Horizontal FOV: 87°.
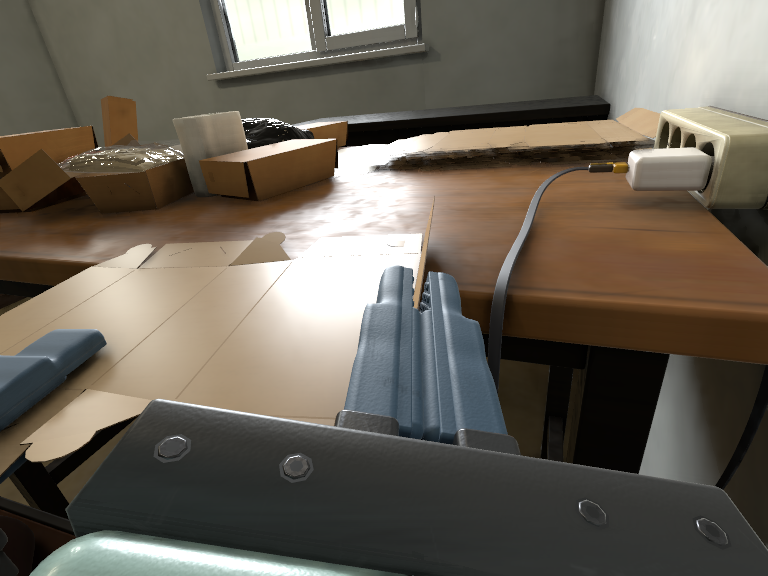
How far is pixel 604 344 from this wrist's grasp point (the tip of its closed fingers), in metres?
0.128

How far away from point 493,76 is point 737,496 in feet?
6.193

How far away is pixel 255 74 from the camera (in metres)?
2.176

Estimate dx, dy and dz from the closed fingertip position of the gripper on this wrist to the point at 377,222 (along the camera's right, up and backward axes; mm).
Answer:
(-17, 65, -217)

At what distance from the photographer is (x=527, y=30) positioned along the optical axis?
5.618ft

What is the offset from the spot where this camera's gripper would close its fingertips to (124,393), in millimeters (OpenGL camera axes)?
(-127, -42, -29)

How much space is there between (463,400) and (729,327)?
17.9 centimetres

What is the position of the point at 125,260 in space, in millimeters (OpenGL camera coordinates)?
(-213, 23, -335)

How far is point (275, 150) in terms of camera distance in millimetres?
521

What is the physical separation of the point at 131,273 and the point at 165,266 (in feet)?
0.080

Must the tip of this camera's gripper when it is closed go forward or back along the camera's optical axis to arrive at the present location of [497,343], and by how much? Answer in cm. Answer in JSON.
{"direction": "forward", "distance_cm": 7.0}

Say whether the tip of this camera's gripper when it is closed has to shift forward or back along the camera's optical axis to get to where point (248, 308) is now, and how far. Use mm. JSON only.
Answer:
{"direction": "forward", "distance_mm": 89}

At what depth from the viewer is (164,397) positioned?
0.176m

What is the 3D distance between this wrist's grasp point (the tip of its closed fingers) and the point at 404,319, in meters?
0.038

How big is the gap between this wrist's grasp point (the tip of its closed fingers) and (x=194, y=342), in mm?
129

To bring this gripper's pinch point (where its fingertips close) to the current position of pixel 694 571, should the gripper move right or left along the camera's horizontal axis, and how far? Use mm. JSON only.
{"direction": "right", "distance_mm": 30}

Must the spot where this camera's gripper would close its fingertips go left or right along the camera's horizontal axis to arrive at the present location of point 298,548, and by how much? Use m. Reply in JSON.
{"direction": "left", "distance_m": 0.022}

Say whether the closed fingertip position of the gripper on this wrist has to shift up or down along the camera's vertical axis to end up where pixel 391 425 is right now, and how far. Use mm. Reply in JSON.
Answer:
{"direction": "down", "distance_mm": 21}

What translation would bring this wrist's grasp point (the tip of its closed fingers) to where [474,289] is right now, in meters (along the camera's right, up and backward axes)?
(0.041, 0.004, -0.082)

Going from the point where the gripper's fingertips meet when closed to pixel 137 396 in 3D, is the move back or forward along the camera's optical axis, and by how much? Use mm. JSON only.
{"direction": "forward", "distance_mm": 26}
